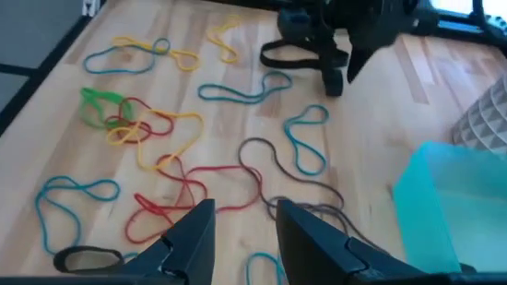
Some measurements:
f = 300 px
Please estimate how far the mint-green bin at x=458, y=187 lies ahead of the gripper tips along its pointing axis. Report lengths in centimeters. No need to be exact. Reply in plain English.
The remaining forward travel before the fingers are even with the mint-green bin at x=458, y=187 is 21 centimeters.
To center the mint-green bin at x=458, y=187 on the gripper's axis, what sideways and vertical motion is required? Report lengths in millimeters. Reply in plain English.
To line the gripper up with the mint-green bin at x=458, y=187 in its own frame, it should move 255 millimeters to the right and 87 millimeters down.
